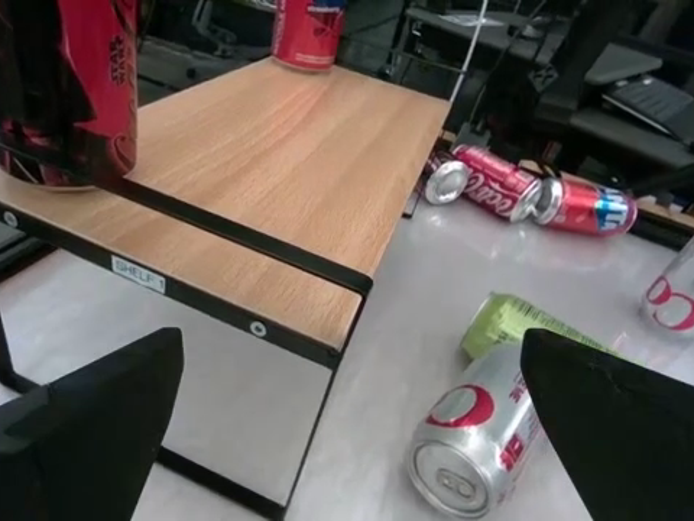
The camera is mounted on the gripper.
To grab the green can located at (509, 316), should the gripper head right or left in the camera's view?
right
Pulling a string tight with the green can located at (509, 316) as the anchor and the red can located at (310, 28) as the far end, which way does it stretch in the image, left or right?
left
